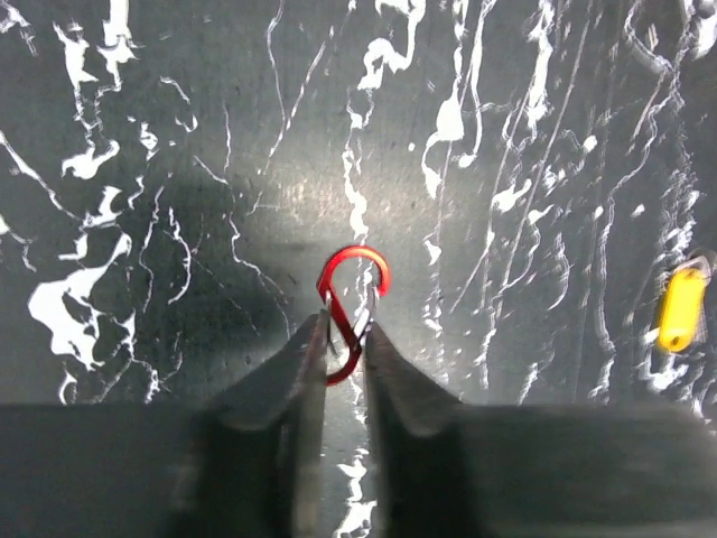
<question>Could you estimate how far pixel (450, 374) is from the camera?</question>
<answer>0.223 meters</answer>
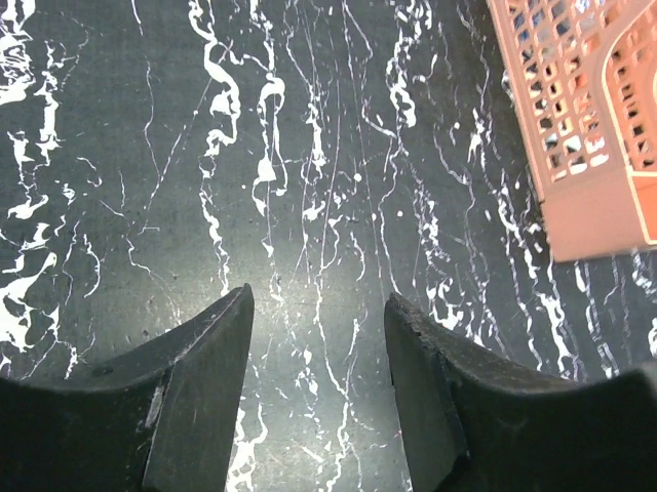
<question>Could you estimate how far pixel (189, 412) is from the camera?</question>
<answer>0.082 meters</answer>
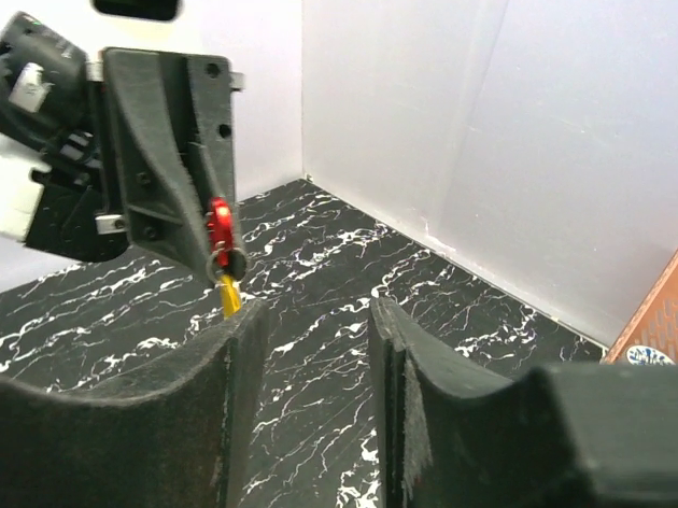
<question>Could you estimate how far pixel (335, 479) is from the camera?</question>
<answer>0.460 meters</answer>
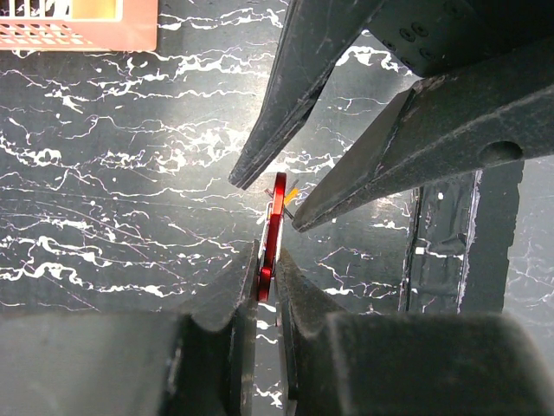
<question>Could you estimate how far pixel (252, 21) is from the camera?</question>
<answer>0.445 meters</answer>
